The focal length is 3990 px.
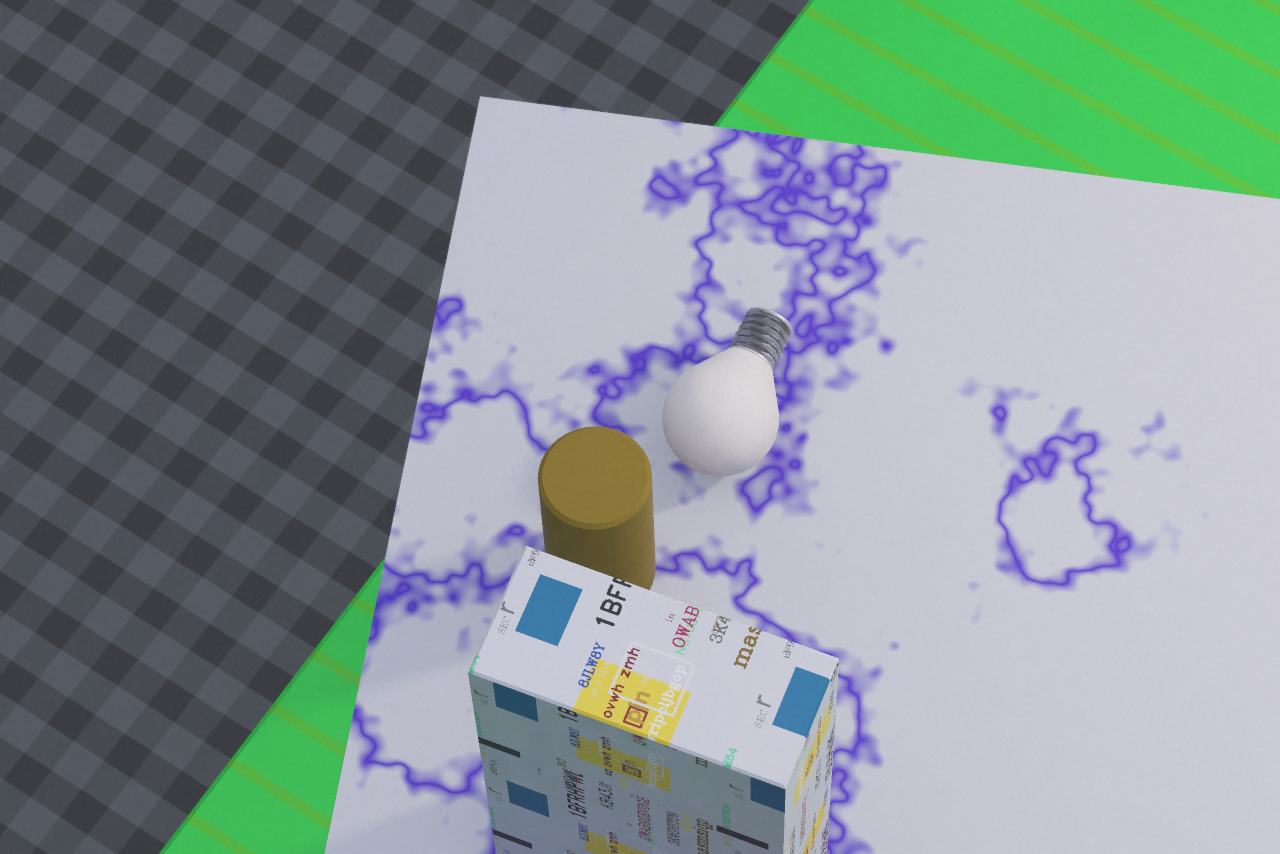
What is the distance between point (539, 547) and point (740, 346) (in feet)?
0.302

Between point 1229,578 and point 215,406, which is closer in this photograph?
point 1229,578

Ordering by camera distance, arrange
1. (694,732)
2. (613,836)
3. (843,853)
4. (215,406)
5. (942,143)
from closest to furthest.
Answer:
(694,732)
(613,836)
(843,853)
(942,143)
(215,406)

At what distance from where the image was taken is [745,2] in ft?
7.815

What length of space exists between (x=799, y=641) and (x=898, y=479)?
6.6 centimetres

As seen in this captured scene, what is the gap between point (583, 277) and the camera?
4.383 ft

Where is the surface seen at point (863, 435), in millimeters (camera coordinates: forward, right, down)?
(1308, 73, 3)

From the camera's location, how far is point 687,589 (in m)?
1.285

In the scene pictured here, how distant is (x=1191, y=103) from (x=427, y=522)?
0.300 meters

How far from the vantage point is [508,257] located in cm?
134.0

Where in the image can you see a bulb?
[729,400]

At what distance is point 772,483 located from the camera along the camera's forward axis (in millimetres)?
1301

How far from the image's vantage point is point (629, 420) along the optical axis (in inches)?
51.66

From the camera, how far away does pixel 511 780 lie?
1161 millimetres

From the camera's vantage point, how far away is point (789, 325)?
1301 mm

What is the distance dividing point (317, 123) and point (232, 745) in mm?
393

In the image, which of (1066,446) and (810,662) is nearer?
(810,662)

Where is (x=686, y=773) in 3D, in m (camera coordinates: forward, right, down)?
(1.098, 0.013, 0.095)
